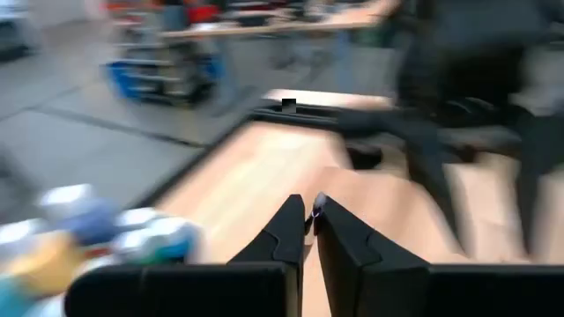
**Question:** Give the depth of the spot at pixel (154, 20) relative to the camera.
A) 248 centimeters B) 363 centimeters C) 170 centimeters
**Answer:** A

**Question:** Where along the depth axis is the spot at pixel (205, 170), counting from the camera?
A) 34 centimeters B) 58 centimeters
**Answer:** B

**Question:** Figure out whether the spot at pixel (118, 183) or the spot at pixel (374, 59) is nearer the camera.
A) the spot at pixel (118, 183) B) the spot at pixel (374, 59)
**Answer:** A

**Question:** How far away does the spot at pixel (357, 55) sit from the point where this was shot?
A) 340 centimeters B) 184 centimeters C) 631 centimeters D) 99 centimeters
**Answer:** A

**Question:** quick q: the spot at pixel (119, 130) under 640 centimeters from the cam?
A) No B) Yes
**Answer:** B

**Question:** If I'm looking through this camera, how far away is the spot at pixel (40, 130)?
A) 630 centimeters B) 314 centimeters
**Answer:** B

